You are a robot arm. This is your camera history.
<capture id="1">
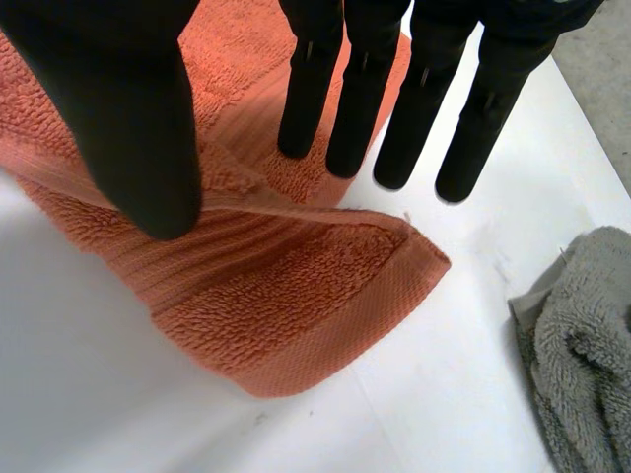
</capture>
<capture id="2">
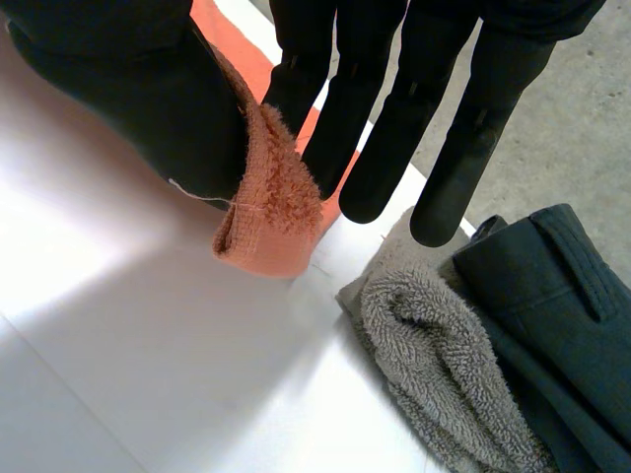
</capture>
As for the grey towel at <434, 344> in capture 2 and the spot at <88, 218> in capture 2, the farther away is the grey towel at <434, 344> in capture 2.
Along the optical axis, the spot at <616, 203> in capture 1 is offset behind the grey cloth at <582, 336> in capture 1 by 256 millimetres.
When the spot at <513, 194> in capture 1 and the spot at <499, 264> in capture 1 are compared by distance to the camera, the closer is the spot at <499, 264> in capture 1.
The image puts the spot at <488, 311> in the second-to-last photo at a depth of 266 millimetres.
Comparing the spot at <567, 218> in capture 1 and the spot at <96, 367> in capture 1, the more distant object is the spot at <567, 218> in capture 1.
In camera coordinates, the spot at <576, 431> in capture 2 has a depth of 178 millimetres.
